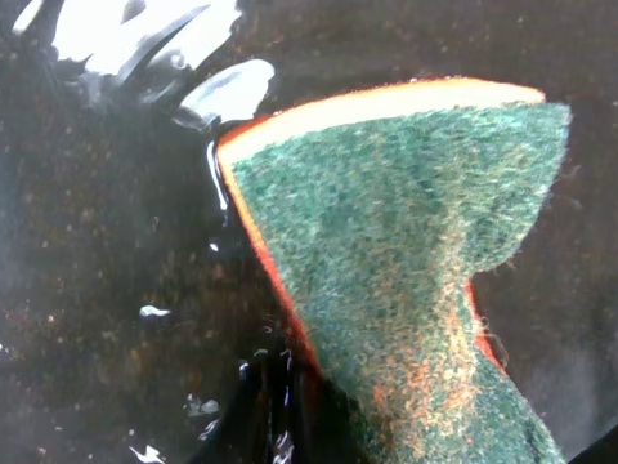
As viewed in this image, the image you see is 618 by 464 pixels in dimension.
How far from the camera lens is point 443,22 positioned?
9.0 cm

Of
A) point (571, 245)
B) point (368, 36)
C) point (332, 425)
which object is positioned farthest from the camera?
point (571, 245)

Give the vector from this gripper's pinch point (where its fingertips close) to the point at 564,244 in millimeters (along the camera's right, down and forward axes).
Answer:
(71, -31, 13)

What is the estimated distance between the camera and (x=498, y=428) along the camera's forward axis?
0.087 meters

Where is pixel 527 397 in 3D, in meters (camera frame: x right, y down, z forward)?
(0.057, 0.043, 0.112)

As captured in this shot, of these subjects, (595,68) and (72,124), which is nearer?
(72,124)

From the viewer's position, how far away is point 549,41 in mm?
98

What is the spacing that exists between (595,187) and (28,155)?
12.8 cm

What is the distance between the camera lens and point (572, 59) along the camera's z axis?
100 millimetres

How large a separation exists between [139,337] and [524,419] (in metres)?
0.083

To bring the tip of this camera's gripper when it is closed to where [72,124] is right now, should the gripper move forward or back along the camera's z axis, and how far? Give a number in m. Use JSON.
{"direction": "back", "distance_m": 0.018}

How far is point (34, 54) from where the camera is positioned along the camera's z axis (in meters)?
0.073

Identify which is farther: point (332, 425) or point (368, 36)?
point (368, 36)

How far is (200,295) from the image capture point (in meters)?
0.088

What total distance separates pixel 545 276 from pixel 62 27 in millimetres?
120

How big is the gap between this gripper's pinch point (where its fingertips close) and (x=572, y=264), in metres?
0.079

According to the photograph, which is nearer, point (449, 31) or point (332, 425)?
point (332, 425)

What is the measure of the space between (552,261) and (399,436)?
0.061 m

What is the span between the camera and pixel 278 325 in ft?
0.301

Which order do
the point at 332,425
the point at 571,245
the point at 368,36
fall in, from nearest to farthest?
1. the point at 332,425
2. the point at 368,36
3. the point at 571,245

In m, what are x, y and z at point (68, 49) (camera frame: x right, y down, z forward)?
(-0.044, -0.034, 0.074)

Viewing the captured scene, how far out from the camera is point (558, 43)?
0.098 meters

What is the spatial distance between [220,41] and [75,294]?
58 mm

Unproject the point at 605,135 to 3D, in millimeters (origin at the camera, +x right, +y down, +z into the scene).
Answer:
(72, -23, 106)

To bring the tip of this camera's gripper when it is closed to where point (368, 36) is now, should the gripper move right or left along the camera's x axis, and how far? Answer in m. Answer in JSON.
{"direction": "right", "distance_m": 0.019}

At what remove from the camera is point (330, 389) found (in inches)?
3.07
